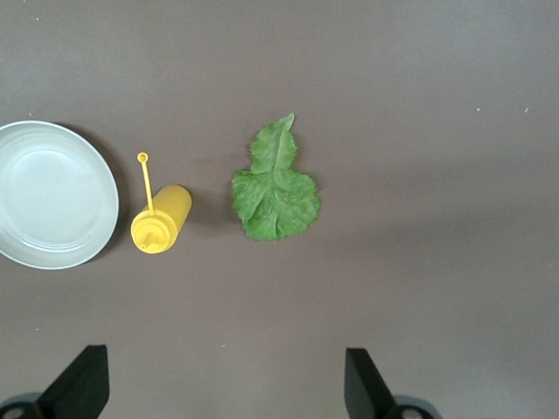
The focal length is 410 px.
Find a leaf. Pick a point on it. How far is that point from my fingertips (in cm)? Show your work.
Where the fingertips would meet: pixel (230, 357), depth ≈ 16.4 cm
Leaf: pixel (276, 202), depth ≈ 53.7 cm
Ahead = object depth - fingertip depth = 53.7 - 16.4 = 37.3 cm
Right of the fingertips ≈ 3.7 cm
Down from the fingertips ≈ -7.0 cm
Distance = √(ahead² + right² + down²) = √(37.3² + 3.7² + (-7.0)²) = 38.1 cm
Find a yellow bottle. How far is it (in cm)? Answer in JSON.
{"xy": [157, 224], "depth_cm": 40.5}
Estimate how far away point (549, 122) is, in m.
0.533
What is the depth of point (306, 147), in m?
0.538
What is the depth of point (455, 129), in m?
0.534
